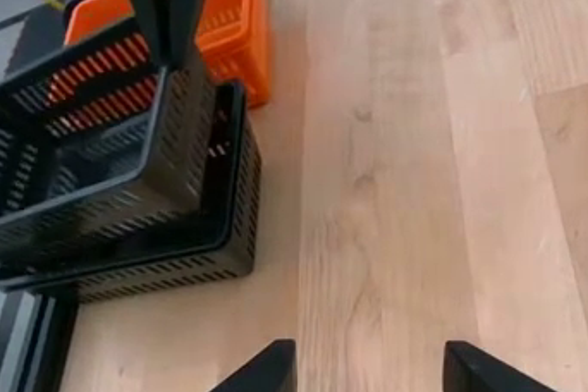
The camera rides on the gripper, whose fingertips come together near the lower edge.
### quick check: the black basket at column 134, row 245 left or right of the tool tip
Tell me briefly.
Hmm, left.

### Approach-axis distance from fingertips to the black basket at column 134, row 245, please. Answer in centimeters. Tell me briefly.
18.2 centimetres or so.

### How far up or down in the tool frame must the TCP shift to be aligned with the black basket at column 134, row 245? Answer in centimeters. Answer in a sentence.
Shift 2.8 centimetres down.

